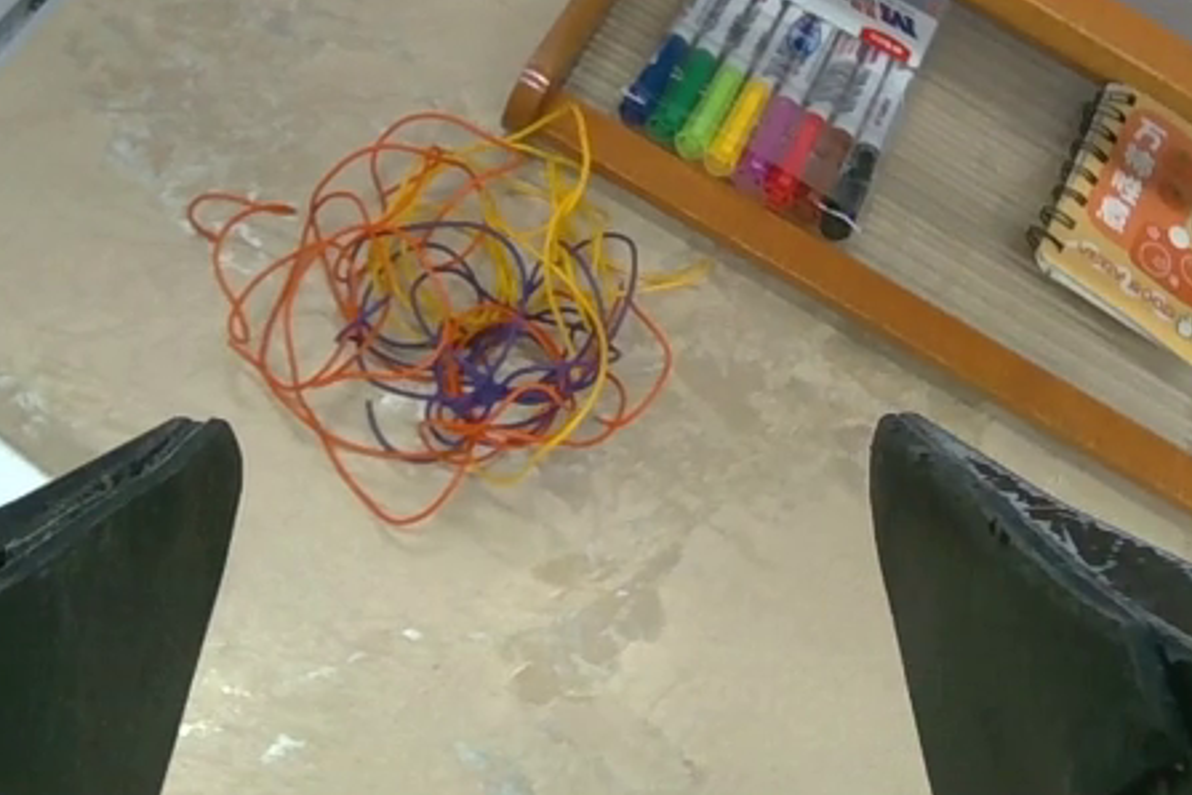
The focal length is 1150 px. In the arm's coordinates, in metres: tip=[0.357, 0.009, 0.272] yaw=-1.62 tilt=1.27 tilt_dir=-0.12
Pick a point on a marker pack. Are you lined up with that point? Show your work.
Marker pack: at (777, 76)
Where the gripper would land if lowered straight down: (416, 647)
Gap right in the picture ≈ 0.124 m
Gap up in the picture ≈ 0.212 m
Picture right, in the arm's axes = (cos(yaw), sin(yaw)) = (cos(-1.62), sin(-1.62)) = (-0.049, -0.999)
Picture up, in the arm's axes = (-sin(yaw), cos(yaw)) = (0.999, -0.049)
Move = gap right × picture right + gap up × picture up = 0.124 × (-0.049, -0.999) + 0.212 × (0.999, -0.049) = (0.206, -0.134) m
New position = tip + move = (0.357, 0.009) + (0.206, -0.134) = (0.563, -0.125) m
Length of the move = √(0.206² + (-0.134)²) = 0.246 m
Lined up (within 0.02 m)? 0.246 ≥ 0.02, so no
